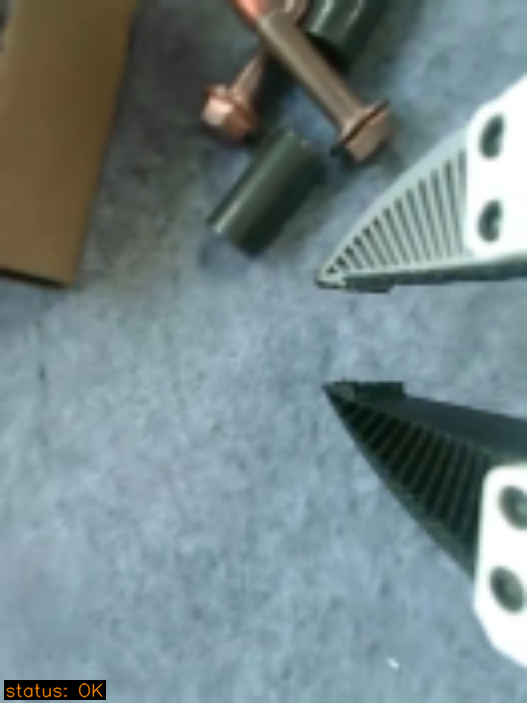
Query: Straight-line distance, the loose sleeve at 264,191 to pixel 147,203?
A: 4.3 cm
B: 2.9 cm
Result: A
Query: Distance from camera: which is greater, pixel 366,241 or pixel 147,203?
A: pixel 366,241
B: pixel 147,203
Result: B
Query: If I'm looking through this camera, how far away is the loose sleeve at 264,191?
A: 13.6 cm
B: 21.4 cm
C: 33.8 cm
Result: A
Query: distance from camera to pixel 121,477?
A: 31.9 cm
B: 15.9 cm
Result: B
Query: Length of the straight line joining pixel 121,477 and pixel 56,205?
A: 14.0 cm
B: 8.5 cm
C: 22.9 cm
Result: B
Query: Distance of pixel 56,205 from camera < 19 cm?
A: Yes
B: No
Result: A
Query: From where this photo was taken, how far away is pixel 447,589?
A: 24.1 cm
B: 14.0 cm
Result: B
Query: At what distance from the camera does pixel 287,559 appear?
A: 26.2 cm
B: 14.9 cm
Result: B
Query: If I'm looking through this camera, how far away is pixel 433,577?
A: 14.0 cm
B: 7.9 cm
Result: A
